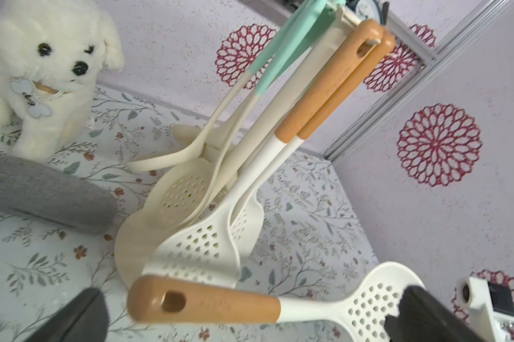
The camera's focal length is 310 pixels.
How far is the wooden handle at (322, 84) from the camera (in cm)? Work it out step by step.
Actual size ≈ 12.7 cm
Opposite edges: (276, 136), (377, 23)
Apparent size = √((377 - 276)² + (136 - 23)²) = 152 px
Distance from the camera = focal length × actual size / apparent size = 310 × 12.7 / 152 = 25.9 cm
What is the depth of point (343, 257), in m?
0.70
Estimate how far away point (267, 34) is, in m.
0.67
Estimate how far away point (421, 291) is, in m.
0.09
